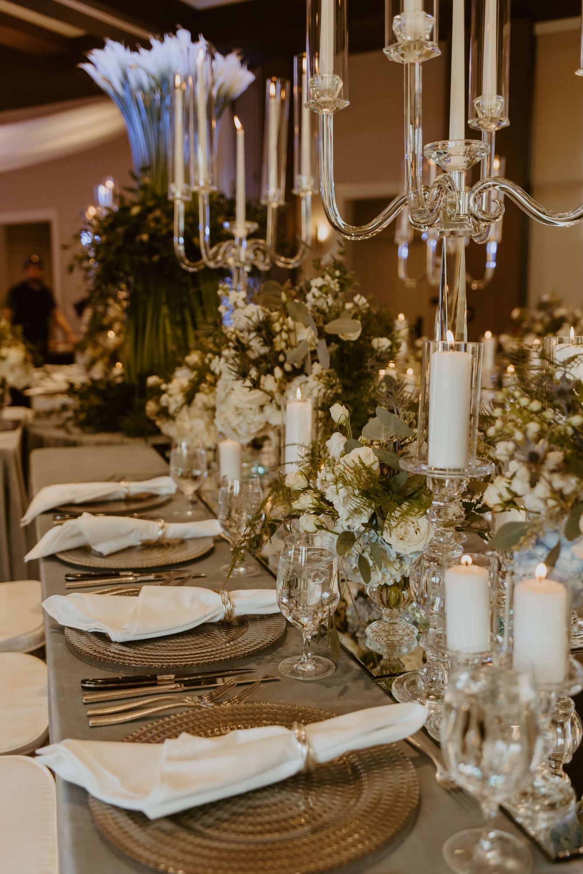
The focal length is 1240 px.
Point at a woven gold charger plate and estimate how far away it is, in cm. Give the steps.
Position in the image: (180, 644)
Edges: (75, 654), (282, 633)
Apparent span = sqrt((282 - 75)^2 + (654 - 633)^2) = 208 px
Real span ≈ 28.8 cm
Distance = focal length * real span / apparent span = 1240 * 28.8 / 208 = 171.7 cm
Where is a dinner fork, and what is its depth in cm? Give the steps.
Position in the image: (173, 704)
Edges: (89, 723), (259, 685)
Apparent span = sqrt((259 - 89)^2 + (723 - 685)^2) = 174 px
Real span ≈ 21.7 cm
Distance = focal length * real span / apparent span = 1240 * 21.7 / 174 = 154.6 cm
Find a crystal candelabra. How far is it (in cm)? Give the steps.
Position in the image: (273, 173)
Edges: (208, 43), (245, 290)
Apparent span = sqrt((245 - 208)^2 + (290 - 43)^2) = 250 px
Real span ≈ 63.9 cm
Distance = focal length * real span / apparent span = 1240 * 63.9 / 250 = 316.9 cm
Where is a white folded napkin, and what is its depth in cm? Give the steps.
Position in the image: (218, 758)
Edges: (55, 771), (420, 727)
Apparent span = sqrt((420 - 55)^2 + (771 - 727)^2) = 368 px
Real span ≈ 39.9 cm
Distance = focal length * real span / apparent span = 1240 * 39.9 / 368 = 134.4 cm
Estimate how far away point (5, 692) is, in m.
2.174
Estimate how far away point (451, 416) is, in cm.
150.3
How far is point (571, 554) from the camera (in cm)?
137.8
